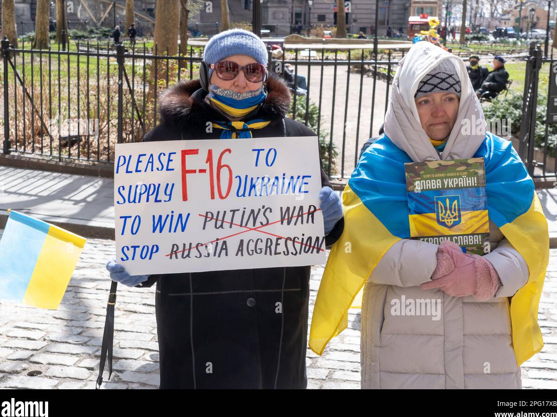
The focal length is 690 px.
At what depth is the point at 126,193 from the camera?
114 inches

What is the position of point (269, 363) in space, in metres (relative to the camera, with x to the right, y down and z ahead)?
(-0.04, 0.64, 2.88)

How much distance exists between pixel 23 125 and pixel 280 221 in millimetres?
9705

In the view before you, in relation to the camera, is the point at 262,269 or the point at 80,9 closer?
the point at 262,269

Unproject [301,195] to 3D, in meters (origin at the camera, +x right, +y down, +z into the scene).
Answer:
(0.09, -0.05, 2.88)

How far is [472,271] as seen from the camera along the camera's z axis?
254 centimetres

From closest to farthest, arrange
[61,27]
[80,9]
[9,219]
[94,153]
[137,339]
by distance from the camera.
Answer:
[9,219] → [137,339] → [94,153] → [61,27] → [80,9]

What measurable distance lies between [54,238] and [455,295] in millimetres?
1811

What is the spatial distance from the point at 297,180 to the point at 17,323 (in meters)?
3.14

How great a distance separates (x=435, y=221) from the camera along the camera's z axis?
2.69 meters

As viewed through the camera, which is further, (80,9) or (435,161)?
(80,9)

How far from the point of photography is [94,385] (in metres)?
4.17

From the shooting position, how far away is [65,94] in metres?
14.5

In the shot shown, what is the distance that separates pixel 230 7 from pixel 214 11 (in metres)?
1.66

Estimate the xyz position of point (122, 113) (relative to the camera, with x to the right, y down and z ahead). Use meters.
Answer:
(-2.36, -1.44, 10.52)

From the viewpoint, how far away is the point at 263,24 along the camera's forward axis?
64149mm

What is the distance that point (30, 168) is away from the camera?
35.0 feet

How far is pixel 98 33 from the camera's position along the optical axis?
50999 millimetres

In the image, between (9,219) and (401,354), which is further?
(9,219)

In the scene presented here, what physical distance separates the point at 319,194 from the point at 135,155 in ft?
2.56

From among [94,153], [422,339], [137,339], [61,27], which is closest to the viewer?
[422,339]

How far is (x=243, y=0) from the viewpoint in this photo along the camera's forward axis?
66343mm

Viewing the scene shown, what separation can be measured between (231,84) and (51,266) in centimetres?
119
